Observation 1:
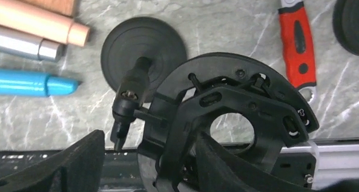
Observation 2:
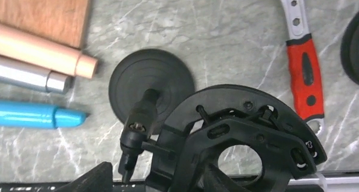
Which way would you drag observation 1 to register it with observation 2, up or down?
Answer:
down
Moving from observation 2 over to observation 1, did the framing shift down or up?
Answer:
down
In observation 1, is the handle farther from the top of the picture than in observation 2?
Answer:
no
